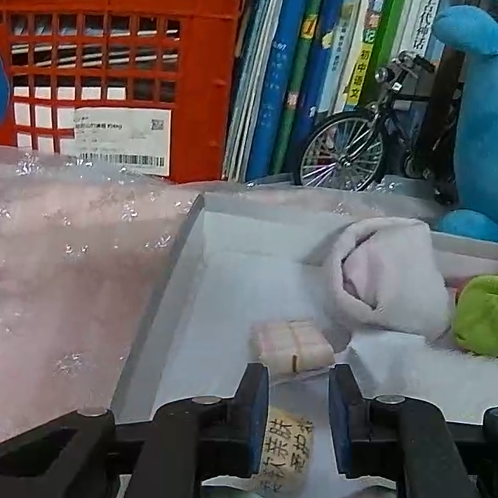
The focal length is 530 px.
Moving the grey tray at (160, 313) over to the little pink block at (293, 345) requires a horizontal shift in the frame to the right.
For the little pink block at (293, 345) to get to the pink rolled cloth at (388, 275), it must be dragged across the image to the right.
